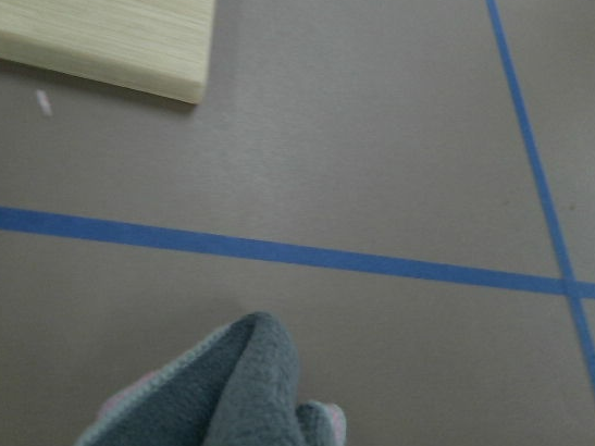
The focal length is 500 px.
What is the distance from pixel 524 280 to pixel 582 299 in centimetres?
4.1

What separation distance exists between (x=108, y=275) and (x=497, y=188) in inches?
9.19

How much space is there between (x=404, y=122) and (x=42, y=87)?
0.201m

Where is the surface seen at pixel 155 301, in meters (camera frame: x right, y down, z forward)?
(-0.060, 0.033, 0.211)

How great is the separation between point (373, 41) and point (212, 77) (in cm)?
12.1

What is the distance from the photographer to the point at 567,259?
0.312 m

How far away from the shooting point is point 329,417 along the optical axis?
7.51 inches

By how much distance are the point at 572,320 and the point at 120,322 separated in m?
0.246

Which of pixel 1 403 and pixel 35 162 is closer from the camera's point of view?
pixel 1 403

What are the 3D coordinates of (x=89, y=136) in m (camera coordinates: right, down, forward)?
(-0.096, -0.040, 0.230)

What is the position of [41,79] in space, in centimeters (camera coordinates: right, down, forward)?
(-12.1, -6.8, 23.2)

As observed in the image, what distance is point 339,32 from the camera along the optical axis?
322 mm

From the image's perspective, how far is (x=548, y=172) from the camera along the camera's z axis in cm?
34.0

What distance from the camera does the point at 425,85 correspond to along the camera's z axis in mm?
331

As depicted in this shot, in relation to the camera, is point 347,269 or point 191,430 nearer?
point 191,430

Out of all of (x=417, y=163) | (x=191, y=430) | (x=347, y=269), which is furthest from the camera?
(x=417, y=163)

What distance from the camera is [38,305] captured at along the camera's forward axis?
0.193 meters

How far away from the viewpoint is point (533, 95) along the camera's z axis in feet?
1.216

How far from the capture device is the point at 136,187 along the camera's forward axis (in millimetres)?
228

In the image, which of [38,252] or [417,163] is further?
[417,163]

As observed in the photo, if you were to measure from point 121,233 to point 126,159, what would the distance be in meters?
0.037

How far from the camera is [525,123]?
13.90 inches

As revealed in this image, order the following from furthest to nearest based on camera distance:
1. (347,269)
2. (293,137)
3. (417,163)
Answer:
(417,163), (293,137), (347,269)
